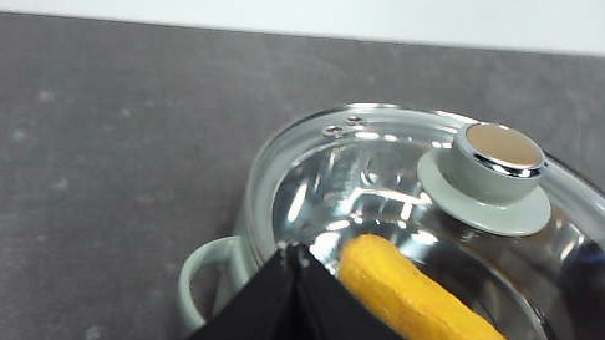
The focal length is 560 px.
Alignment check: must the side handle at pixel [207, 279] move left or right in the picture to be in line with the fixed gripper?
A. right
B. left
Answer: A
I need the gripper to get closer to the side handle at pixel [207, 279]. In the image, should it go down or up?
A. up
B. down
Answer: B
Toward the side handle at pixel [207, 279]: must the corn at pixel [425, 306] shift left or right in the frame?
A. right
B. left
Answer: B
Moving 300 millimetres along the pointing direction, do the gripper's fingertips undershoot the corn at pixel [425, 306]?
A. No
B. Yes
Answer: A
